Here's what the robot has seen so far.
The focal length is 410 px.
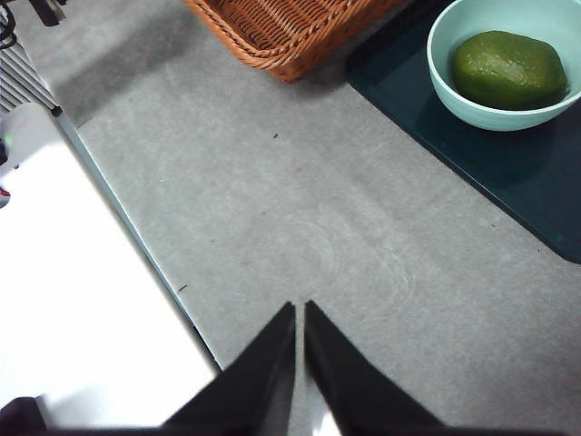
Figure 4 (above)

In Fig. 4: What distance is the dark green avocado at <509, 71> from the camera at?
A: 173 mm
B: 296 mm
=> B
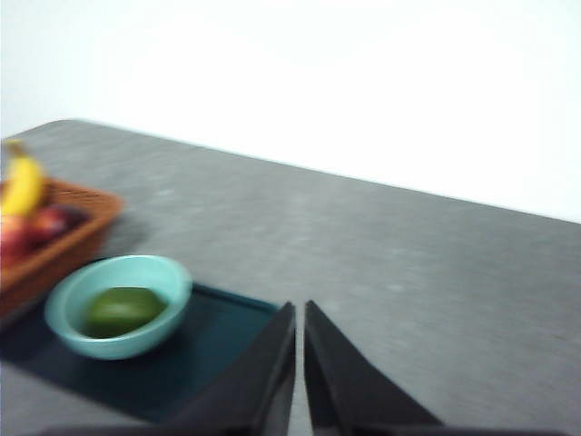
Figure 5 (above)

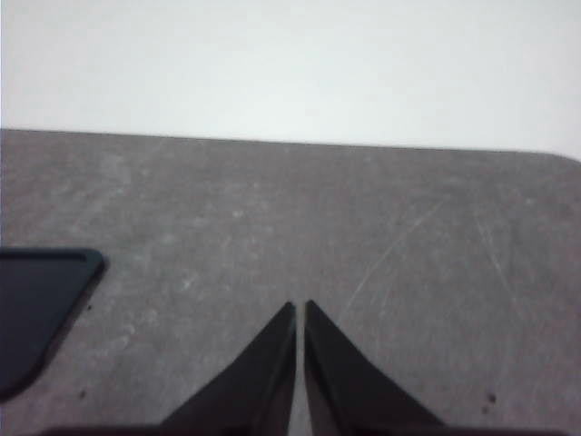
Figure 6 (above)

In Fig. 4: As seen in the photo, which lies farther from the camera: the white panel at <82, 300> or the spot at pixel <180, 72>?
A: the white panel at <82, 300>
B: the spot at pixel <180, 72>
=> B
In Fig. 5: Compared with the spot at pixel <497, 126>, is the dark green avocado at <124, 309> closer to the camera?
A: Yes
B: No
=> A
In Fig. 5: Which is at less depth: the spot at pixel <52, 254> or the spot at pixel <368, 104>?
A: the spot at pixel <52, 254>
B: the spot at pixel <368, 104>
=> A
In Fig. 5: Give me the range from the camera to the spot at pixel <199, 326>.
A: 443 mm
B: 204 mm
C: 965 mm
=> A
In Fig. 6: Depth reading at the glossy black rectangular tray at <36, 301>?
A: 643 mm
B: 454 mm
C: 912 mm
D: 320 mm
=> D
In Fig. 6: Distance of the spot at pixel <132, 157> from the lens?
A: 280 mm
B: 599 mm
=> B
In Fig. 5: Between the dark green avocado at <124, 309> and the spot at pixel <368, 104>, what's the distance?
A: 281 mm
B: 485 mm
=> B
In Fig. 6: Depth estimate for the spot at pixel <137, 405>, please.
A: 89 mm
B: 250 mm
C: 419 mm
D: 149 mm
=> B
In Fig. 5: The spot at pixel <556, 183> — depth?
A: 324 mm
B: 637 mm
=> B
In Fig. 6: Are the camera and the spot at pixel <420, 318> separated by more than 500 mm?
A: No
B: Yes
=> A
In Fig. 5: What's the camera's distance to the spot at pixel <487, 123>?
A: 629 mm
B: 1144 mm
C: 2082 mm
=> A
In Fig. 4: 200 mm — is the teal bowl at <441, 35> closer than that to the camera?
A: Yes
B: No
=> B
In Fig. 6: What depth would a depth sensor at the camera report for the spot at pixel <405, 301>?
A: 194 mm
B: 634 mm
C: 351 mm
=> C
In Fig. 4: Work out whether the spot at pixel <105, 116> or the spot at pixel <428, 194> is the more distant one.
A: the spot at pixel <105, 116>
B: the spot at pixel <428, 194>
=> A
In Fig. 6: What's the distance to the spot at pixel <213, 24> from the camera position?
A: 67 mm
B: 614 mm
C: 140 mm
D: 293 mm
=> B
